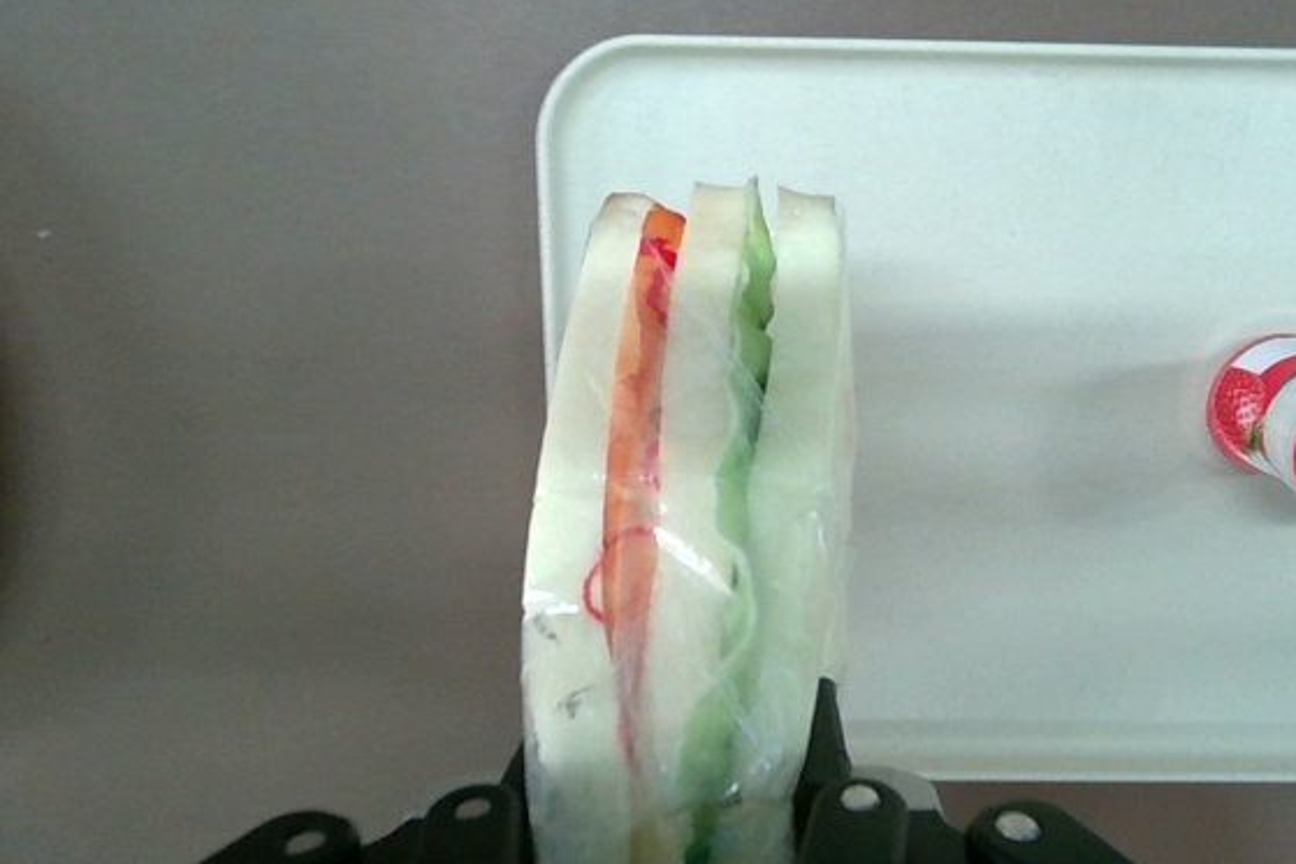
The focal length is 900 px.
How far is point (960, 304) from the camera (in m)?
0.308
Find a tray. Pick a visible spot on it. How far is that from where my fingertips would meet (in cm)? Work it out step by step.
Where the fingertips would meet: pixel (682, 683), depth ≈ 16.3 cm
Tray: pixel (1090, 601), depth ≈ 33.4 cm
Forward = object depth − fingertip depth = 33.4 − 16.3 = 17.1 cm
Right of the fingertips ≈ 14.0 cm
Down from the fingertips ≈ 2.4 cm
Straight-line distance = √(forward² + right² + down²) = √(17.1² + 14.0² + 2.4²) = 22.2 cm
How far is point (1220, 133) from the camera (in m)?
0.296
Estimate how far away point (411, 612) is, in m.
0.338
